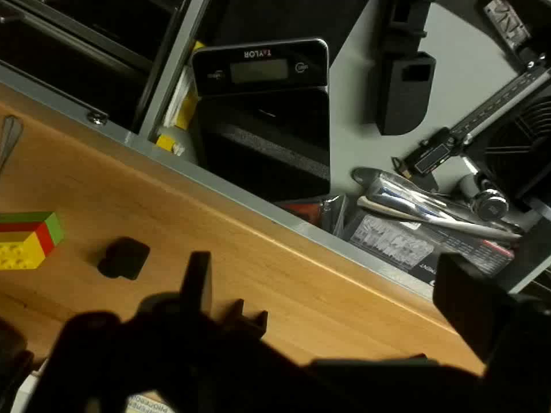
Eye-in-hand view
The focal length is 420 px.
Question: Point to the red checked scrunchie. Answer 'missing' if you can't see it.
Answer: missing

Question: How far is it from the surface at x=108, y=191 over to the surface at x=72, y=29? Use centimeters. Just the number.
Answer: 30.8

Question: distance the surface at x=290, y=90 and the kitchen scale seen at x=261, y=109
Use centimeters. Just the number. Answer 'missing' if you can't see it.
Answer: 3.9

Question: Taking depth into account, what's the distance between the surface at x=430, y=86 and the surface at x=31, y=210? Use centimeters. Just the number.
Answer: 43.6

